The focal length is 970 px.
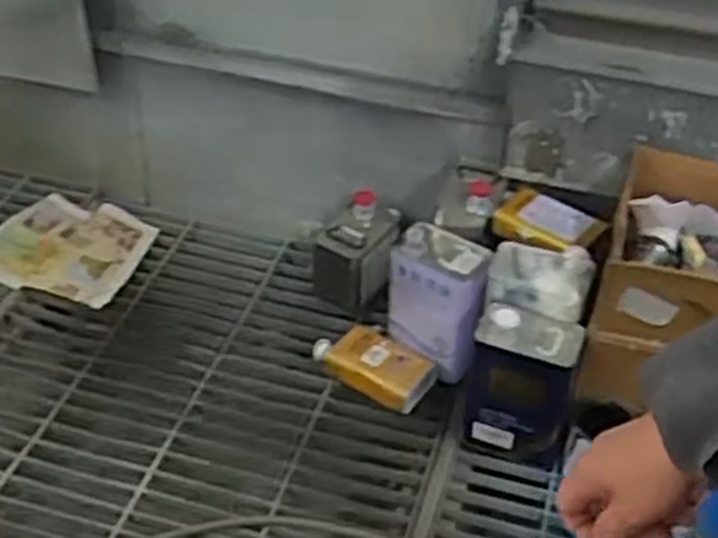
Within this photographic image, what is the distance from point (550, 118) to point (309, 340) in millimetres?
605

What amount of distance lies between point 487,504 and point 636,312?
1.365 feet

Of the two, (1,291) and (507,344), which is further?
(1,291)

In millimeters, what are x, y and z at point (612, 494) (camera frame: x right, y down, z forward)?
(166, 148, 632)

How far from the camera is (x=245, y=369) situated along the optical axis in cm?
177.7

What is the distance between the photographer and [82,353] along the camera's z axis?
179.9cm

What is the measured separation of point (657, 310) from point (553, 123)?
35.8cm

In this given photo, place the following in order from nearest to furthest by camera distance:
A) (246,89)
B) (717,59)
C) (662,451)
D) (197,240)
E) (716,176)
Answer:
1. (662,451)
2. (717,59)
3. (716,176)
4. (246,89)
5. (197,240)

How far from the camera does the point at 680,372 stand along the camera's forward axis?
21.44 inches

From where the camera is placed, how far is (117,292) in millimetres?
1908

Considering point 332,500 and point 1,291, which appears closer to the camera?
point 332,500

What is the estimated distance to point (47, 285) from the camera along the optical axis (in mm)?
1889

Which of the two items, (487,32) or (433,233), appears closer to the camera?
(487,32)

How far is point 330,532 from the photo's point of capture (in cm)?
155.7

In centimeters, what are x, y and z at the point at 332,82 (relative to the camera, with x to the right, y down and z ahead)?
(-4.5, -32.1, 166.9)

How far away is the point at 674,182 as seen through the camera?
1561mm

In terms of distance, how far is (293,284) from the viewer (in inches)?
74.92

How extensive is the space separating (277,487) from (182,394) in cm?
26.1

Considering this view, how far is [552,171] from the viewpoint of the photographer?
164.4 cm

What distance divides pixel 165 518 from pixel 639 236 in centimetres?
89.0

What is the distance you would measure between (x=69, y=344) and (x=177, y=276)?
0.252 m

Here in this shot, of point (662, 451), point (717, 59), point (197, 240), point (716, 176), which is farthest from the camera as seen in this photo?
point (197, 240)

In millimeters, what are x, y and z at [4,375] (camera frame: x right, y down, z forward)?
(-636, 191, 1752)
